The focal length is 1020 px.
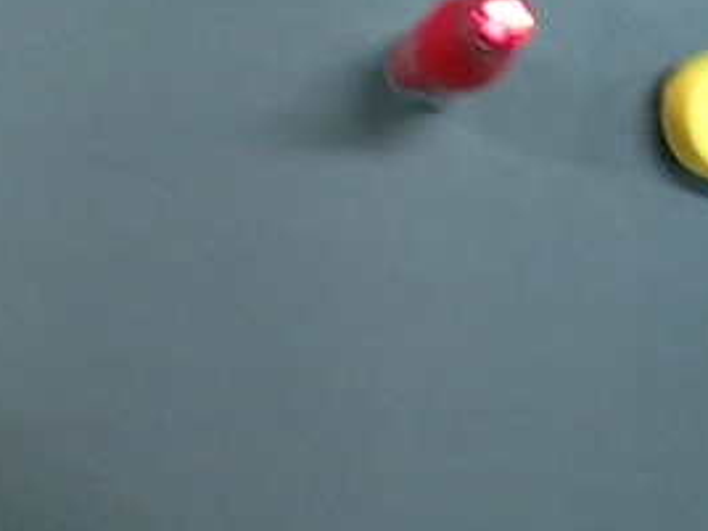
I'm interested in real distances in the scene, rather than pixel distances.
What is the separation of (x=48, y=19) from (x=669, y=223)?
424mm

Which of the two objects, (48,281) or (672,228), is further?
(672,228)

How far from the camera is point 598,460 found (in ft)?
2.33

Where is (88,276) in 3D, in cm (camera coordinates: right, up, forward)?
(-17.5, -0.7, 65.5)

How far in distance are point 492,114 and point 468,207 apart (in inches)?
2.40

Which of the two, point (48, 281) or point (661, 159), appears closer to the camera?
point (48, 281)

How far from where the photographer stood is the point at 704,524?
2.376ft

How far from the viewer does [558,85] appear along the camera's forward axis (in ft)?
2.25

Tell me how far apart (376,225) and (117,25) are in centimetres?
21.1

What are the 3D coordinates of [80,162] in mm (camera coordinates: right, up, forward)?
(-178, 67, 649)

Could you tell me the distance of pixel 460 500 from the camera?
2.299 ft

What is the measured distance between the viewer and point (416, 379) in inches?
27.17

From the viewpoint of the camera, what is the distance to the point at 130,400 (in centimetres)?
66.6

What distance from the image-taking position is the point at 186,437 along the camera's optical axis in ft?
2.21

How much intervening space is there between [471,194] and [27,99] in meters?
0.29

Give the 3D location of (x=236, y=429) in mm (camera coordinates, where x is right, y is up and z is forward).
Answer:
(-80, -110, 677)

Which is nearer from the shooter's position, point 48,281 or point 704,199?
point 48,281

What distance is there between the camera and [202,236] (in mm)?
663

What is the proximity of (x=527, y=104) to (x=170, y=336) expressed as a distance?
10.87 inches

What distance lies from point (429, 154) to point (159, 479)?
28.0 cm

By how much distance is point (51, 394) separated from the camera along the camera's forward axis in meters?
0.66
